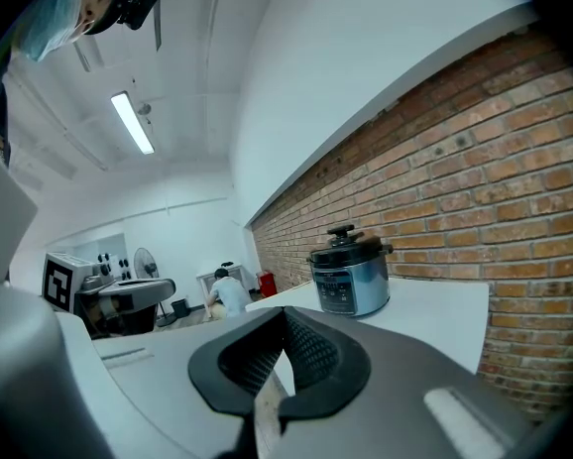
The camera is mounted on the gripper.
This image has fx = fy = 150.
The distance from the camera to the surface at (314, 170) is 94.6 cm.
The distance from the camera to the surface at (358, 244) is 39.7 cm.
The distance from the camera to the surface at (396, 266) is 56.5 cm.
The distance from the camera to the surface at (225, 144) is 273.7 cm.
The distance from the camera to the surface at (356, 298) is 36.1 cm.
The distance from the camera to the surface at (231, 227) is 298.5 cm.
